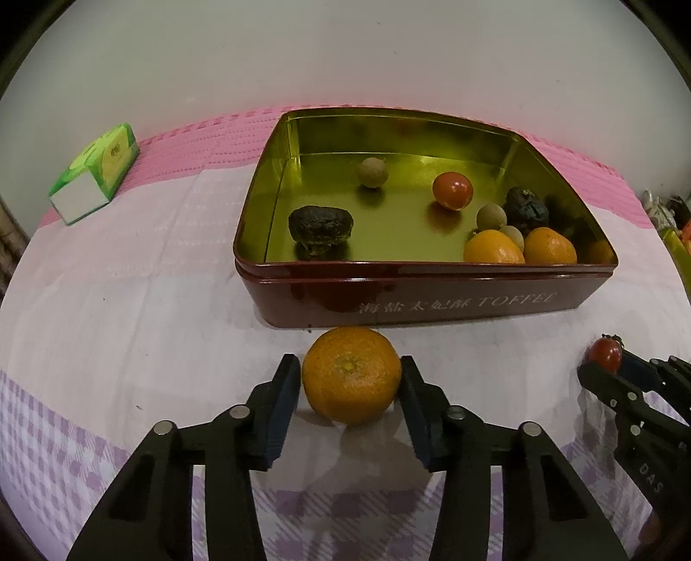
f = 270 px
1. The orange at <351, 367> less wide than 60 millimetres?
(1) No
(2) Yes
2
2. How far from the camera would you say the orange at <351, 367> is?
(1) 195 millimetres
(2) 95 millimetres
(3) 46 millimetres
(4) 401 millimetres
2
